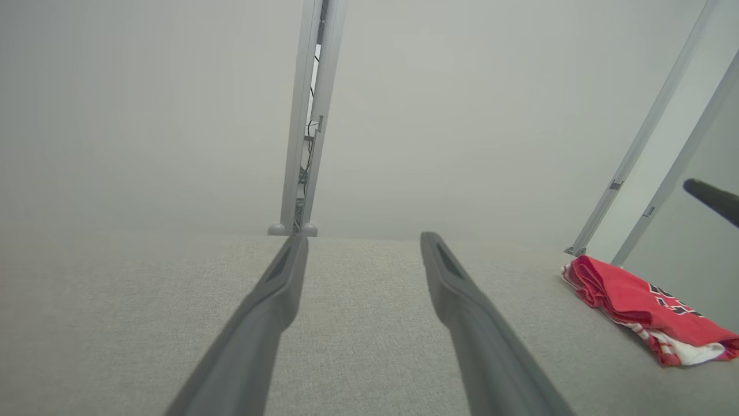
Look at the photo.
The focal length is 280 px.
What's the distance from my viewpoint to the surface at (582, 66) in meters? Digits only. 0.713
What's the 3D distance the surface at (582, 66) to the surface at (243, 19) in meters? Digits only. 0.811
Kindly provide the distance between the surface at (127, 180) and the surface at (133, 395). [meters] Digits only. 0.511
As seen in the photo, which lies farther from the camera: the surface at (127, 180) or the surface at (164, 39)? surface at (127, 180)
What's the depth to the surface at (133, 395) in meters? Digits only. 0.164
Please tell me whether the surface at (243, 19) or the surface at (592, 135) is farther from the camera. surface at (592, 135)
Where along the depth axis is the surface at (591, 327), counting from the camera in meters? Digits only. 0.334
